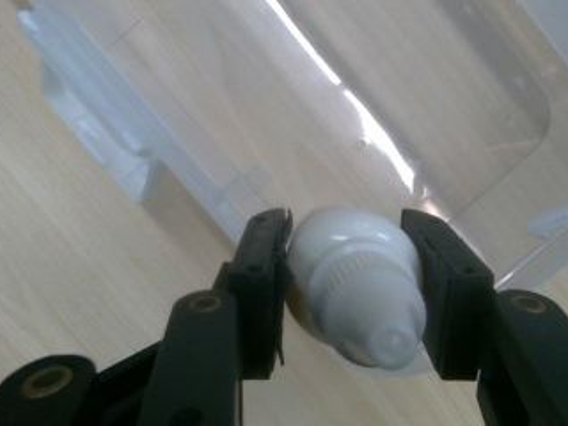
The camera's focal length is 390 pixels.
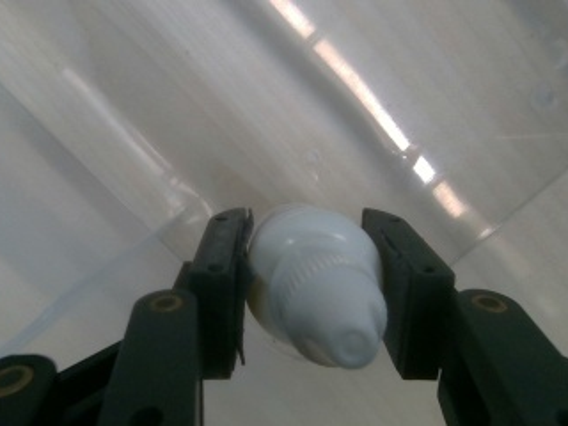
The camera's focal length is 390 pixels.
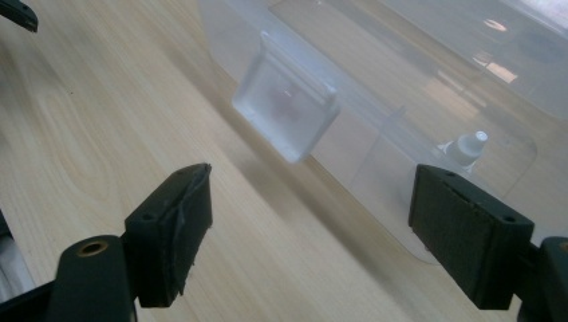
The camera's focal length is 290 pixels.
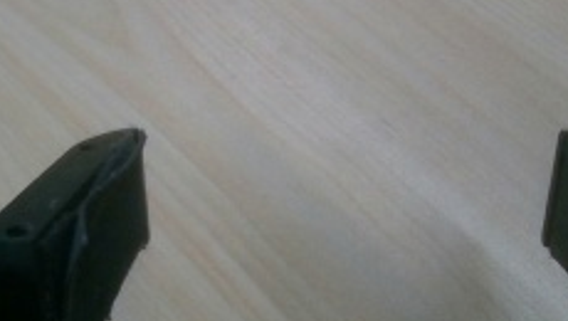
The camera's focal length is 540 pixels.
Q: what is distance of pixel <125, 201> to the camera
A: 3.4 inches
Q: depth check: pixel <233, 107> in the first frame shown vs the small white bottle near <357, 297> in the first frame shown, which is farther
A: pixel <233, 107> in the first frame shown
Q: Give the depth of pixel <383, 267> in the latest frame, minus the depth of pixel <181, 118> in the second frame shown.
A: -0.8 inches
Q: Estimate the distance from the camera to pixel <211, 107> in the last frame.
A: 5.9 inches
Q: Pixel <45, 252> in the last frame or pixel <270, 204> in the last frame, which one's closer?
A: pixel <45, 252> in the last frame
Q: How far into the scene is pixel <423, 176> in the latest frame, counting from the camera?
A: 5.4 inches
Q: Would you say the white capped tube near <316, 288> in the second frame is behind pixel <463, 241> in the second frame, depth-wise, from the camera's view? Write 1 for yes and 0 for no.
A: 0
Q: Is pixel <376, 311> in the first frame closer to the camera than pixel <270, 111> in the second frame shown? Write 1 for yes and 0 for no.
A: 1
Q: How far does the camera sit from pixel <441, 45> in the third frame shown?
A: 12.8 inches
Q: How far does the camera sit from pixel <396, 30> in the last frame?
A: 6.0 inches
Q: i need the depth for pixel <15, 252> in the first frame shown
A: 9.9 inches
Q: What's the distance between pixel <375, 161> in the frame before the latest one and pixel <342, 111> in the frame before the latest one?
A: 1.5 inches
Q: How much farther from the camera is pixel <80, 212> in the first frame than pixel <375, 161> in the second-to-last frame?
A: 2.7 inches
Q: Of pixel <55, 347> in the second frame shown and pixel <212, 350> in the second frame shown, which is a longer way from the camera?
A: pixel <55, 347> in the second frame shown
